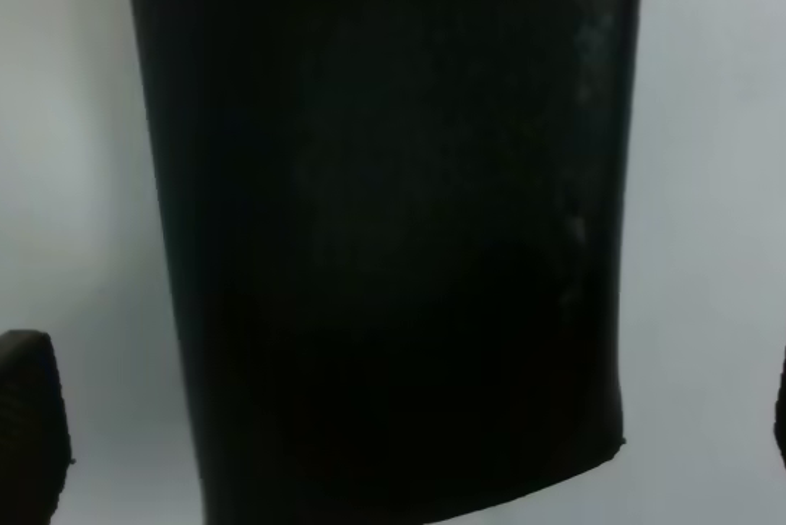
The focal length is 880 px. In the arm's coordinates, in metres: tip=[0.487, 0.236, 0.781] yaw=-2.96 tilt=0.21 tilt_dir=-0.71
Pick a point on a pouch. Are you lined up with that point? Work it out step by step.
Pouch: at (389, 180)
Where the gripper would land: (425, 359)
Offset right in the image ~ -0.004 m
Offset up in the image ~ 0.027 m
Image right, in the arm's axes = (cos(yaw), sin(yaw)) = (cos(-2.96), sin(-2.96)) = (-0.984, -0.181)
Image up, in the arm's axes = (-sin(yaw), cos(yaw)) = (0.181, -0.984)
Move = offset right * image right + offset up * image up = -0.004 * (-0.984, -0.181) + 0.027 * (0.181, -0.984) = (0.009, -0.026) m
Goal = tip + move = (0.487, 0.236) + (0.009, -0.026) = (0.496, 0.210) m
Distance to move = sqrt(0.009**2 + (-0.026)**2) = 0.028 m
Lined up (within 0.02 m)? 0.028 >= 0.02, so no
